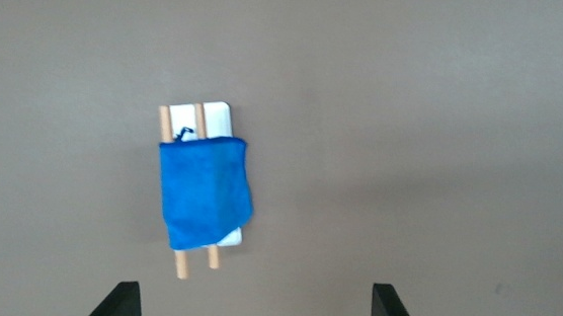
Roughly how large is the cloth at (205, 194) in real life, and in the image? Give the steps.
True span ≈ 14.9 cm
Edge pixels: (199, 140), (211, 244)
Span in pixels = √((211 - 199)² + (244 - 140)²) = 105 px
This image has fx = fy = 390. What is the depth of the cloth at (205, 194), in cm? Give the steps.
Depth = focal length · true span / span in pixels = 390 · 14.9 / 105 = 55.3 cm
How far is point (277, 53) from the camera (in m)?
0.64
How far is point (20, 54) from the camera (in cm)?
63.2
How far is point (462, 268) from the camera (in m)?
0.69
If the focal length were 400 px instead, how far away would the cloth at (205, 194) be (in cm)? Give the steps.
Depth = focal length · true span / span in pixels = 400 · 14.9 / 105 = 56.8 cm
